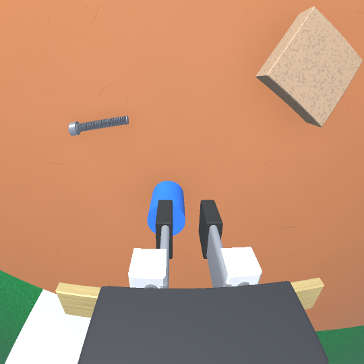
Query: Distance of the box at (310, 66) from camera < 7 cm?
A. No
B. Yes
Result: A
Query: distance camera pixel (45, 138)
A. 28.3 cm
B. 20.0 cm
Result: B
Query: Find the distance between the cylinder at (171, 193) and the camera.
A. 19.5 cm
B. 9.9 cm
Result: A
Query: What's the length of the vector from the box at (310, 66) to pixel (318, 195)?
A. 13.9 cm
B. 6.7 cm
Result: A
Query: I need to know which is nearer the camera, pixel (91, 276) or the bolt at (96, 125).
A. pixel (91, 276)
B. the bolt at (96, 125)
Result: B
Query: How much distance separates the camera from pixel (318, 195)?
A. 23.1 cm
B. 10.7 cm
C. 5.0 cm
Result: A
